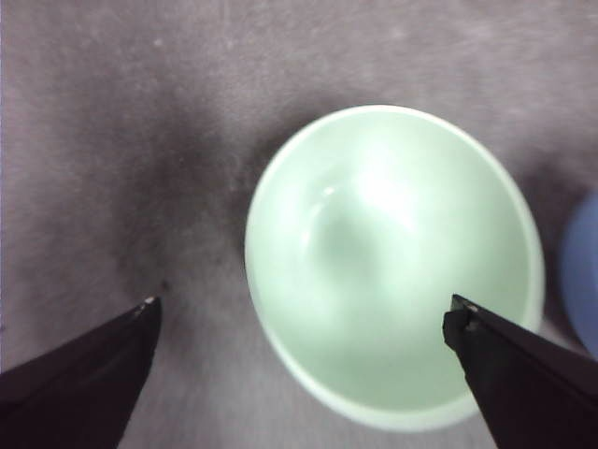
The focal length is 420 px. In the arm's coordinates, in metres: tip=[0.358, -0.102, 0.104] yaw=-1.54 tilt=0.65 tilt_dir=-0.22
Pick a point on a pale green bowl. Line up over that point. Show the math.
Pale green bowl: at (385, 214)
Spot straight below the gripper: (284, 319)
Offset right in the image ≈ 0.061 m
Offset up in the image ≈ 0.061 m
Image right, in the arm's axes = (cos(yaw), sin(yaw)) = (cos(-1.54), sin(-1.54)) = (0.031, -1.000)
Image up, in the arm's axes = (-sin(yaw), cos(yaw)) = (1.000, 0.031)
Move = offset right · image right + offset up · image up = 0.061 · (0.031, -1.000) + 0.061 · (1.000, 0.031) = (0.063, -0.059) m
New position = tip + move = (0.358, -0.102) + (0.063, -0.059) = (0.421, -0.161) m
Length of the move = √(0.063² + (-0.059)²) = 0.086 m
Lined up already (within 0.02 m)? 0.086 ≥ 0.02, so no
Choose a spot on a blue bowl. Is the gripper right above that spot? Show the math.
Blue bowl: at (580, 243)
Spot straight below the gripper: (284, 319)
Offset right in the image ≈ 0.161 m
Offset up in the image ≈ 0.042 m
Image right, in the arm's axes = (cos(yaw), sin(yaw)) = (cos(-1.54), sin(-1.54)) = (0.031, -1.000)
Image up, in the arm's axes = (-sin(yaw), cos(yaw)) = (1.000, 0.031)
Move = offset right · image right + offset up · image up = 0.161 · (0.031, -1.000) + 0.042 · (1.000, 0.031) = (0.047, -0.160) m
New position = tip + move = (0.358, -0.102) + (0.047, -0.160) = (0.405, -0.262) m
Length of the move = √(0.047² + (-0.160)²) = 0.167 m
Lined up (within 0.02 m)? 0.167 ≥ 0.02, so no
